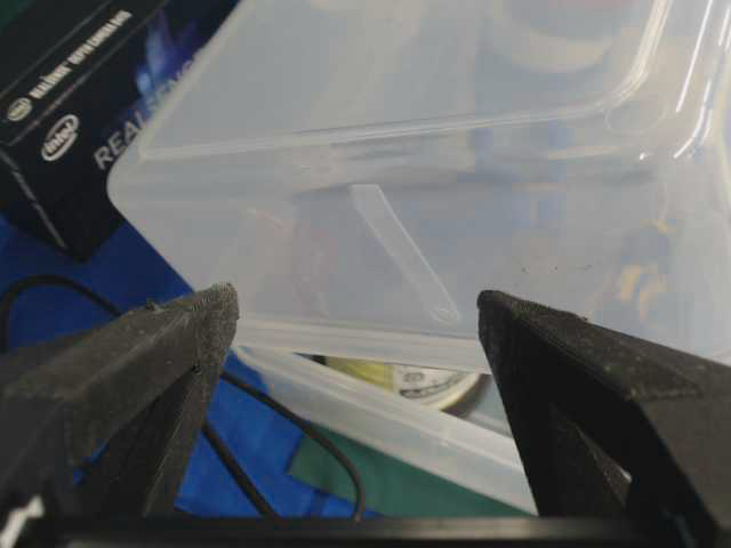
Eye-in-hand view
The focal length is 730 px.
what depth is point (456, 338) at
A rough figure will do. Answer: 26 centimetres
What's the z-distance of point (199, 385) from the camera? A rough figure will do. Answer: 14 centimetres
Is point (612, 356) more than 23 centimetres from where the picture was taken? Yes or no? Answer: No
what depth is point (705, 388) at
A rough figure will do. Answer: 9 centimetres
